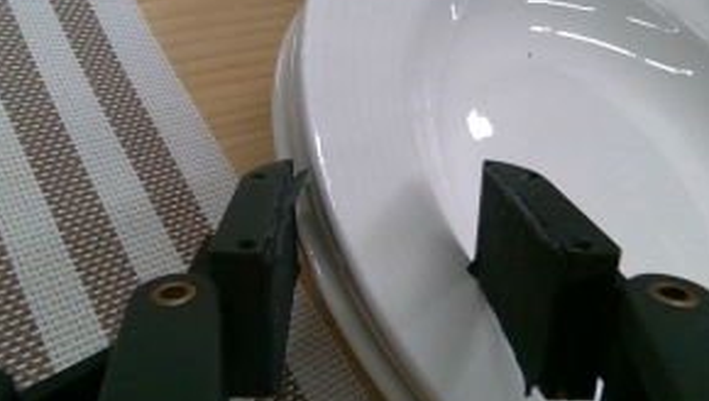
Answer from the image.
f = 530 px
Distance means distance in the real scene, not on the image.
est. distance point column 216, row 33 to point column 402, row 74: 9.5 centimeters.
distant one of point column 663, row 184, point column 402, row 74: Point column 663, row 184.
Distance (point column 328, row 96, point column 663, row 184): 15.4 centimeters.
